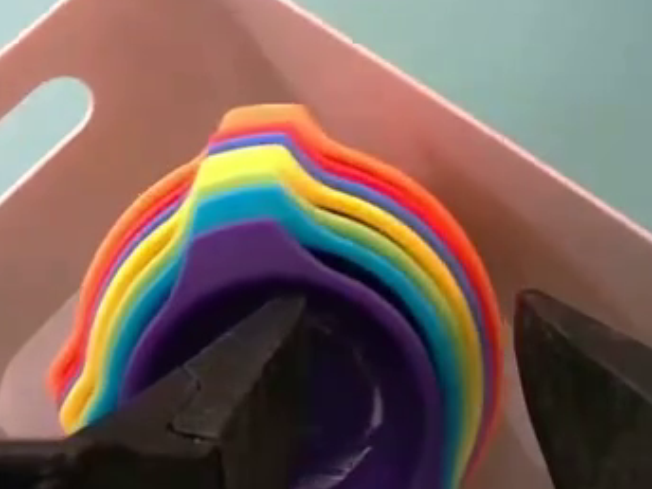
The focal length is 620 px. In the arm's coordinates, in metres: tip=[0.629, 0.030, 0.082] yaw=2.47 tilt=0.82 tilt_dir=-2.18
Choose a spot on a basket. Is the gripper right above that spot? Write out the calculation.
Basket: pixel (561, 271)
Spot straight below the gripper: (414, 316)
Gap right in the picture ≈ 0.034 m
Gap up in the picture ≈ 0.017 m
Picture right, in the arm's axes = (cos(yaw), sin(yaw)) = (cos(2.47), sin(2.47)) = (-0.783, 0.622)
Picture up, in the arm's axes = (-sin(yaw), cos(yaw)) = (-0.622, -0.783)
Move = gap right · picture right + gap up · picture up = 0.034 · (-0.783, 0.622) + 0.017 · (-0.622, -0.783) = (-0.037, 0.008) m
Target = tip + move = (0.629, 0.030) + (-0.037, 0.008) = (0.592, 0.038) m
Distance to move = √((-0.037)² + 0.008²) = 0.038 m
Lined up (within 0.02 m)? 0.038 ≥ 0.02, so no
